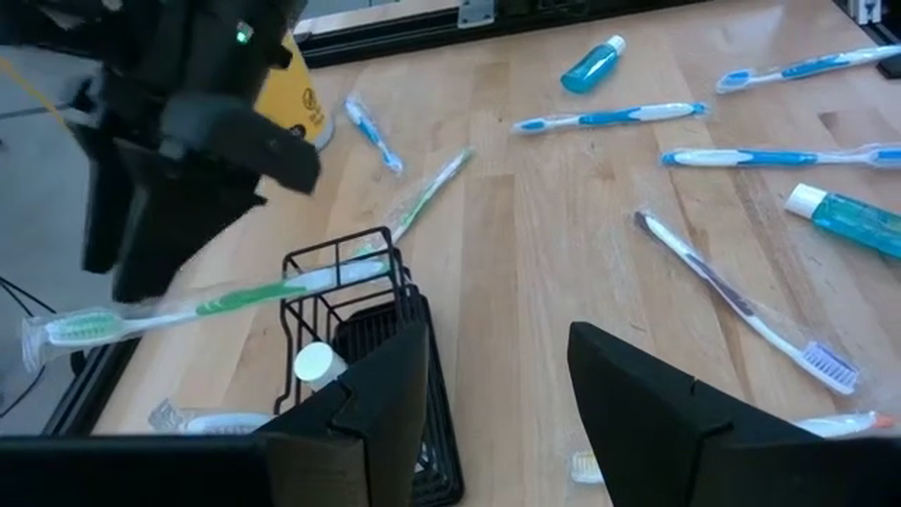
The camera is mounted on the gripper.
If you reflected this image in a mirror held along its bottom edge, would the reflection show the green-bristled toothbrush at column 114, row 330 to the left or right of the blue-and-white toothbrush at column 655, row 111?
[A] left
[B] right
[A]

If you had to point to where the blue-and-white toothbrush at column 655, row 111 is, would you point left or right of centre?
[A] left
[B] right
[B]

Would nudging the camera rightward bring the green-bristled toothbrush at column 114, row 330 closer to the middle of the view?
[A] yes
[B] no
[B]

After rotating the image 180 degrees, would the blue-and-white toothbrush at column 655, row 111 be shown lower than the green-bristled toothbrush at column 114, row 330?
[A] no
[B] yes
[B]

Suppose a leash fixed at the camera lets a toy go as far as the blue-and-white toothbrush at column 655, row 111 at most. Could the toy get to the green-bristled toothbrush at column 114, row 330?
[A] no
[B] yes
[B]

